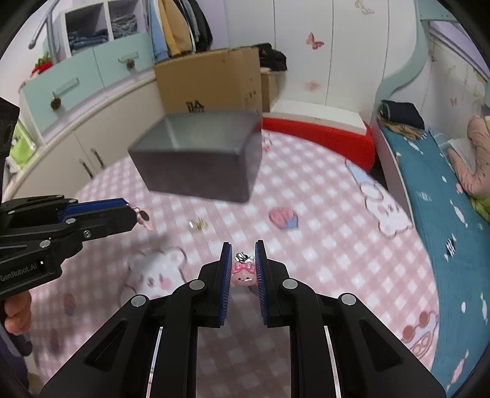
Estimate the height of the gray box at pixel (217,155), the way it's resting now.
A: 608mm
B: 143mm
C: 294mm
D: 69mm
D
